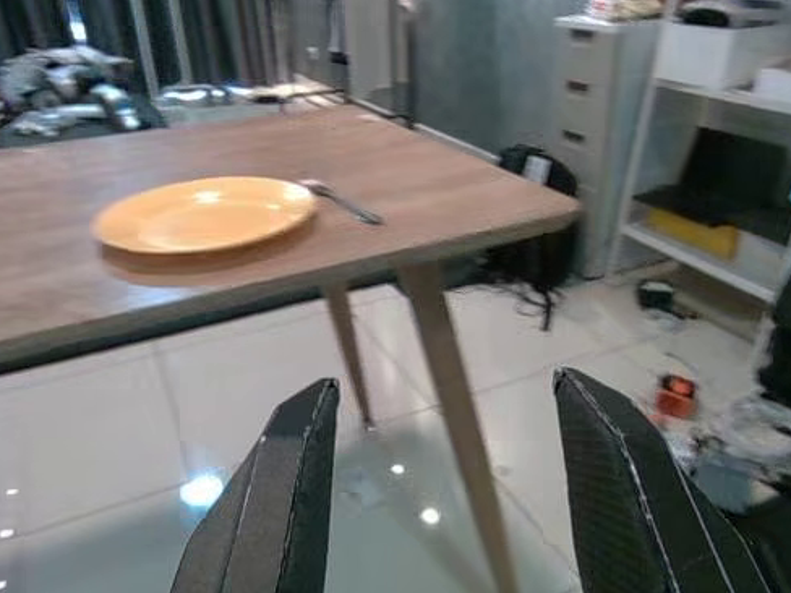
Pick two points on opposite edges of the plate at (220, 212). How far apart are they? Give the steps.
Real size ≈ 20.5 cm
Opposite edges: (92, 229), (314, 201)
Apparent size = √((314 - 92)² + (229 - 201)²) = 224 px
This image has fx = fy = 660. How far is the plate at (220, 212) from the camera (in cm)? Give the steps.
Depth = focal length × real size / apparent size = 660 × 20.5 / 224 = 60.4 cm
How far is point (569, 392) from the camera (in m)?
0.105
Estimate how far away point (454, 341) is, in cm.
75.1
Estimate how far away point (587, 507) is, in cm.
9.4
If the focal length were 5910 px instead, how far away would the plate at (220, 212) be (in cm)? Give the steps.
Depth = focal length × real size / apparent size = 5910 × 20.5 / 224 = 540.9 cm
